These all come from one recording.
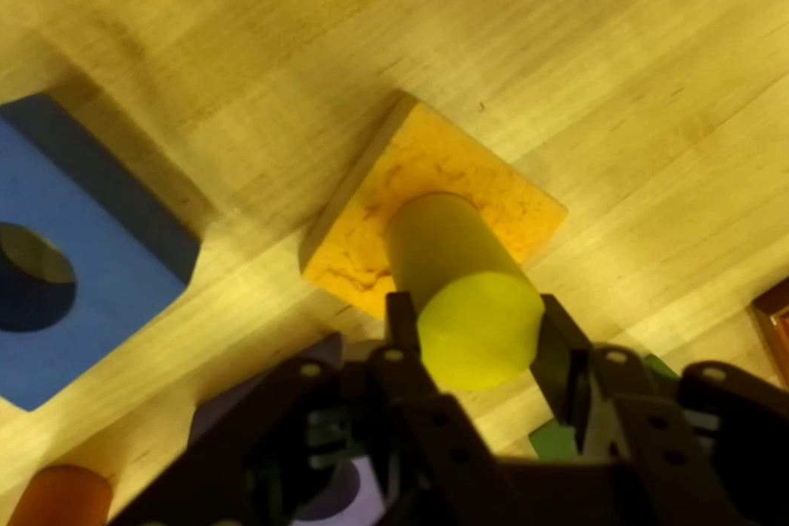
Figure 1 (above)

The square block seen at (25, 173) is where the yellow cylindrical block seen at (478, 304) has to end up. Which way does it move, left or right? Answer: left
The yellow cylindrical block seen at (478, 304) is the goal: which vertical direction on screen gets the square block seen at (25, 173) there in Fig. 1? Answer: down
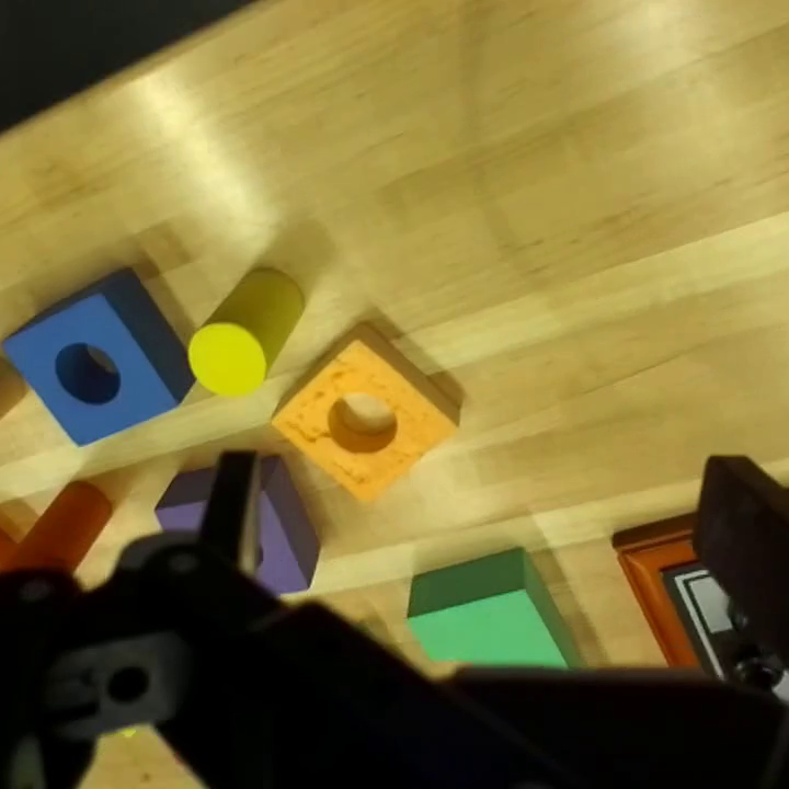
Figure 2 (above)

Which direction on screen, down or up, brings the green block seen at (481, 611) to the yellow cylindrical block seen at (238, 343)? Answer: up
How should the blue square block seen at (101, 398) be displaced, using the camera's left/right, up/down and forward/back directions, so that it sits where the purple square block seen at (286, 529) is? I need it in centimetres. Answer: right: 10.4 centimetres; down: 7.6 centimetres; forward: 1.1 centimetres
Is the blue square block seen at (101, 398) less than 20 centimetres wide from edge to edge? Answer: yes
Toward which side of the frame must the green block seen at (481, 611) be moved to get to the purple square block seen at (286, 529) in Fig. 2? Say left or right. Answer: left
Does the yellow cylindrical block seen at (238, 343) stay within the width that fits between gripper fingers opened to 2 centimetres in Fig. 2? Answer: no
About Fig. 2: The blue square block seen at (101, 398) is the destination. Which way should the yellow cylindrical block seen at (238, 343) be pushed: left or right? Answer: left
